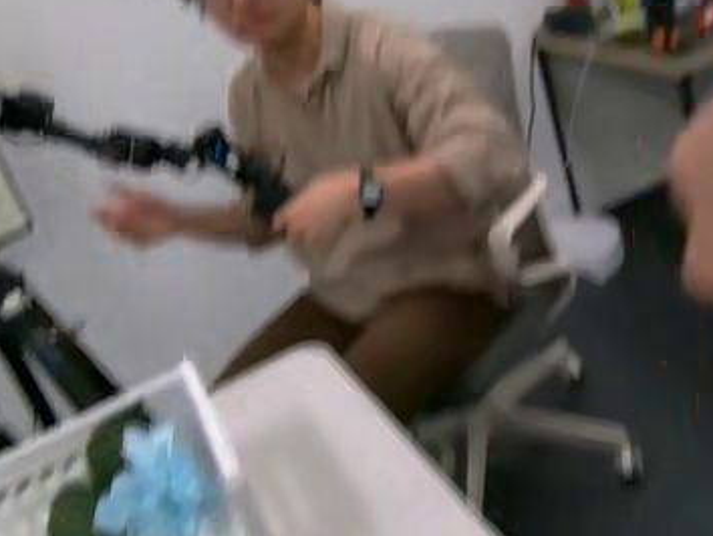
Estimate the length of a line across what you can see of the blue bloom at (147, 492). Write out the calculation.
Physical size ~ 10.1 cm
Opposite edges: (113, 479), (205, 515)
Size in the image = sqrt((205 - 113)**2 + (515 - 479)**2) = 99 px
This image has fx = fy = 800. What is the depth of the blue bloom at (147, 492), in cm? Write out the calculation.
Depth = focal length * physical size / size in the image = 800 * 10.1 / 99 = 81.6 cm
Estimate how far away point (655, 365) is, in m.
2.06
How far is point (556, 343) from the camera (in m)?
2.23
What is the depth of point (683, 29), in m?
2.08
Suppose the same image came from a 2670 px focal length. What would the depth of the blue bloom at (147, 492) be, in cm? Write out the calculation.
Depth = focal length * physical size / size in the image = 2670 * 10.1 / 99 = 272.4 cm
